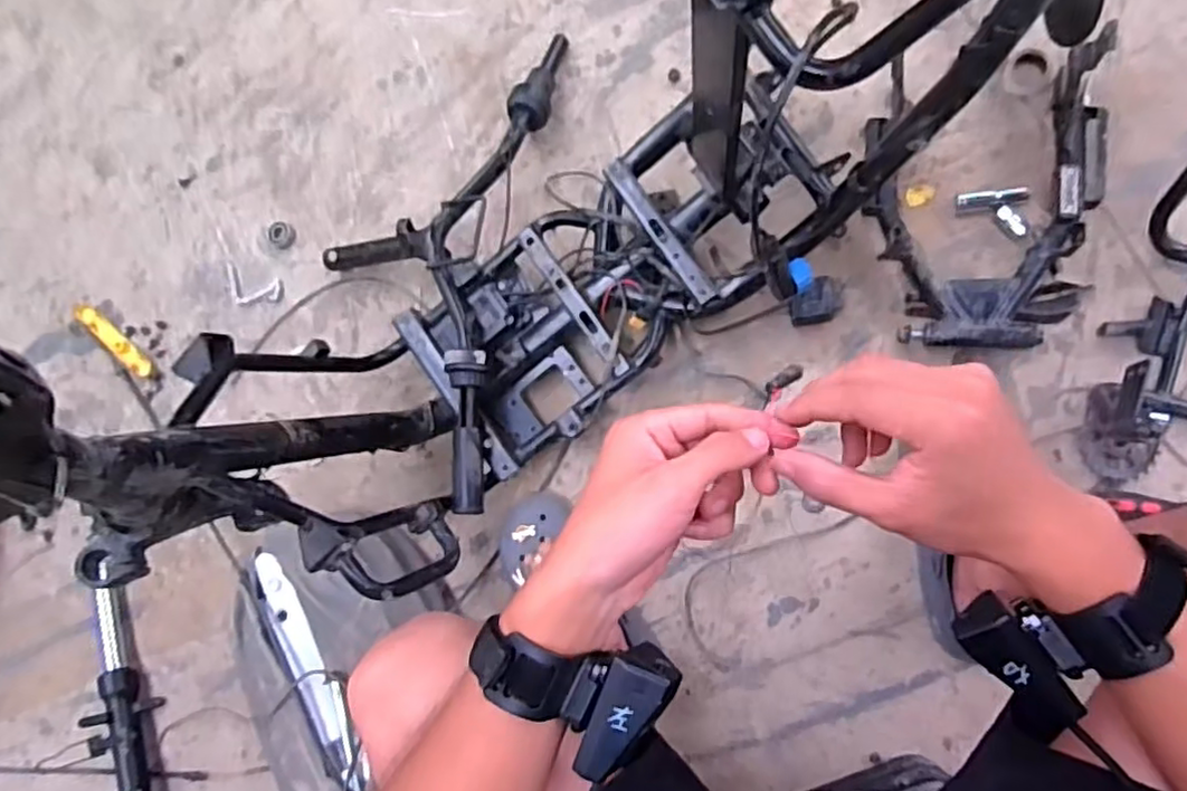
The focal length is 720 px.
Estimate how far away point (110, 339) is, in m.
0.996
